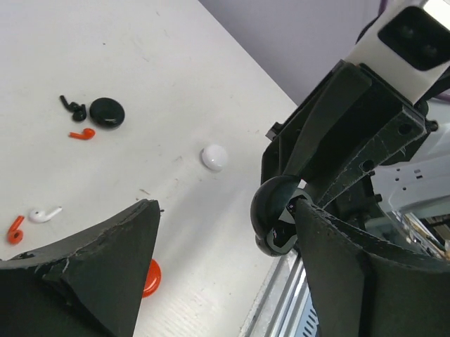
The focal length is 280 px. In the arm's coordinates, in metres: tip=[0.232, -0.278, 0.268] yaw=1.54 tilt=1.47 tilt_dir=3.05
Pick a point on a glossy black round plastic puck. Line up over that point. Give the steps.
Glossy black round plastic puck: at (107, 112)
Spot straight below the gripper: (118, 282)
Offset right in the picture ≈ -0.072 m
Offset up in the picture ≈ 0.221 m
Picture right, in the arm's axes = (cos(yaw), sin(yaw)) = (cos(1.54), sin(1.54)) = (0.031, 1.000)
Picture up, in the arm's axes = (-sin(yaw), cos(yaw)) = (-1.000, 0.031)
Move = offset right × picture right + offset up × picture up = -0.072 × (0.031, 1.000) + 0.221 × (-1.000, 0.031) = (-0.223, -0.065) m
New position = tip + move = (0.232, -0.278) + (-0.223, -0.065) = (0.009, -0.343) m
Length of the move = √((-0.223)² + (-0.065)²) = 0.232 m
Already lined up (within 0.02 m)? 0.232 ≥ 0.02, so no
